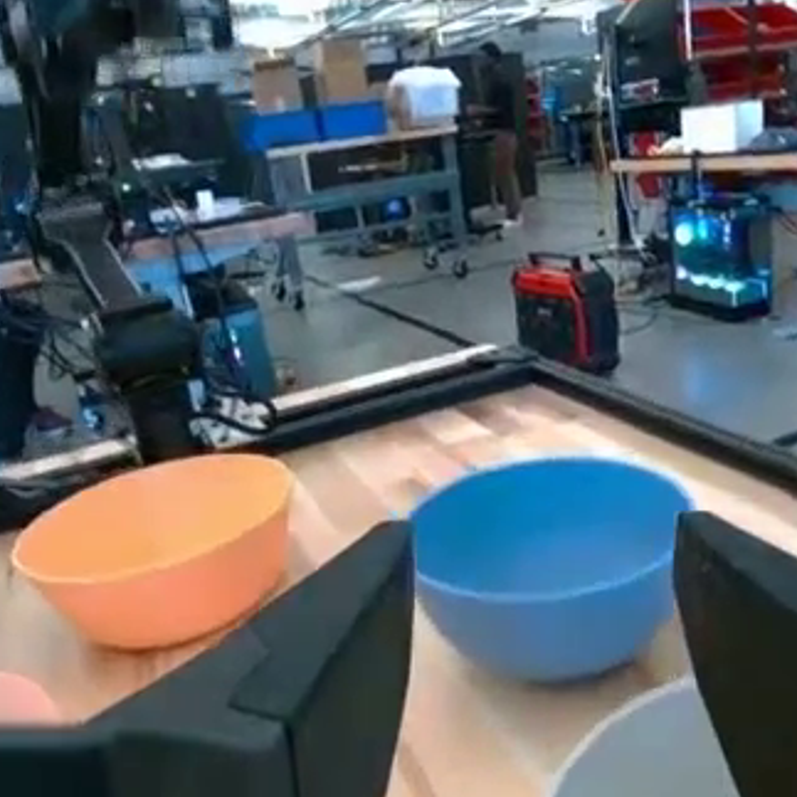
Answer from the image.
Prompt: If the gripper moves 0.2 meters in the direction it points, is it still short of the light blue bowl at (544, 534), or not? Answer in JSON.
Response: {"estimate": true}

